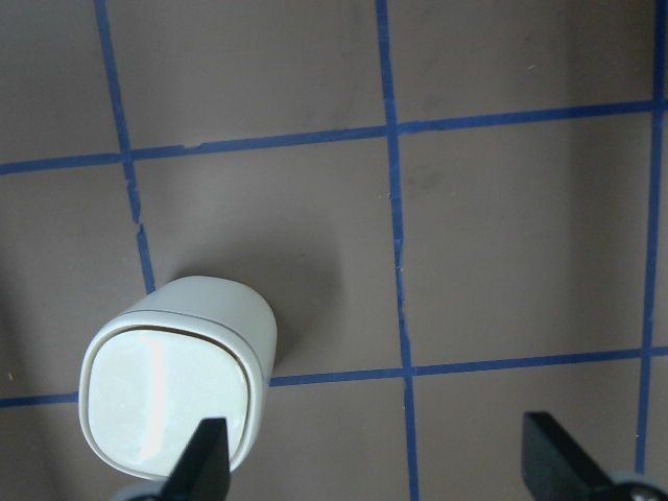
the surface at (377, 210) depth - 44.8 centimetres
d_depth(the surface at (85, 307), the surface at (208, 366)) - 13.5 centimetres
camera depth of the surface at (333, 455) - 50.7 centimetres
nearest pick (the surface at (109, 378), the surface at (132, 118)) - the surface at (109, 378)
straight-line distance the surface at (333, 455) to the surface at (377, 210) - 26.3 centimetres
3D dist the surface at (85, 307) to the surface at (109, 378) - 16.3 centimetres
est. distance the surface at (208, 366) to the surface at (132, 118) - 23.9 centimetres
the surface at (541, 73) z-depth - 41.9 centimetres
